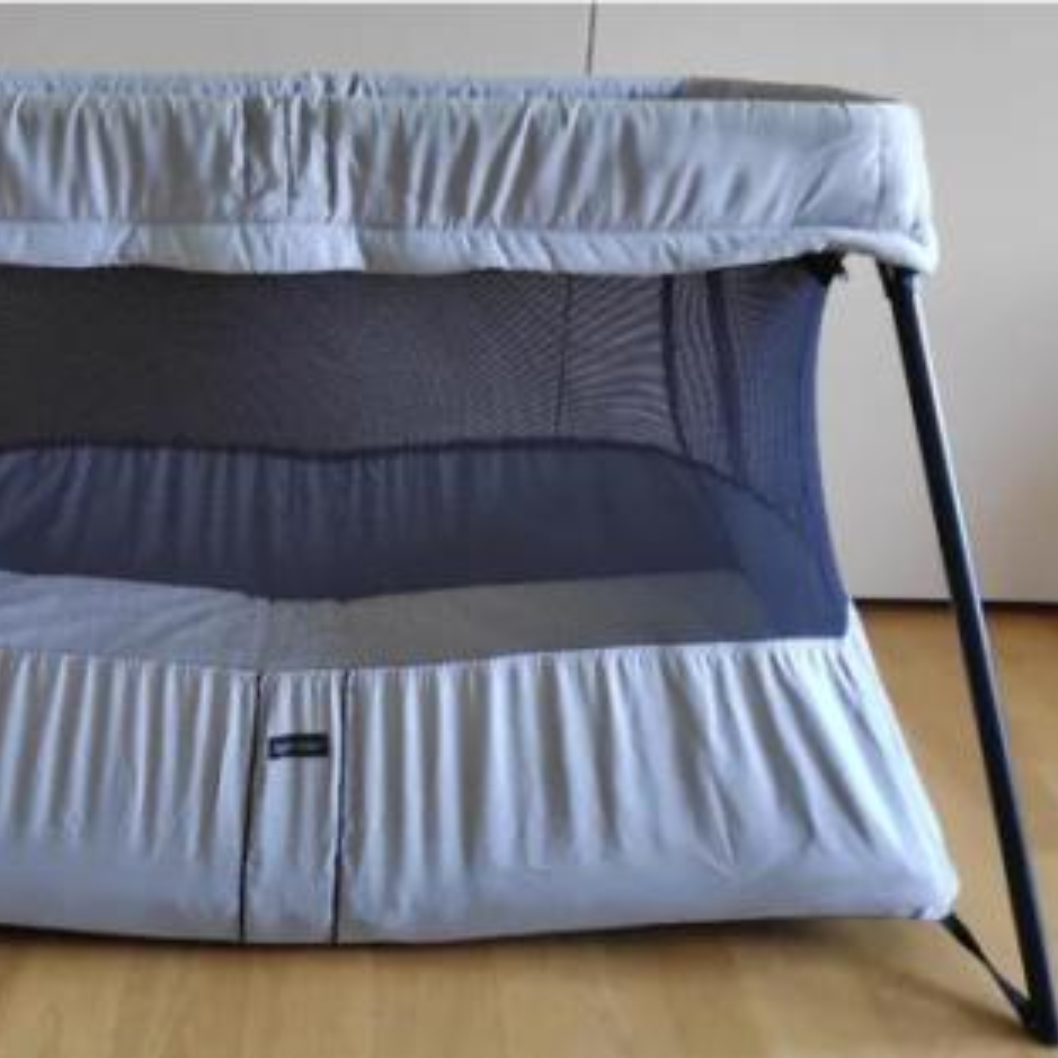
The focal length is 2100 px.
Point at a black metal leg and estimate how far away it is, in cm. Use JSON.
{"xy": [975, 654], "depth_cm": 150.1}
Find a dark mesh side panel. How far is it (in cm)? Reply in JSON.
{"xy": [309, 427], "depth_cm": 172.4}
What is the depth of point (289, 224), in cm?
144.8
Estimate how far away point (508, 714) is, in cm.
158.3
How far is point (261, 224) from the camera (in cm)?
144.8
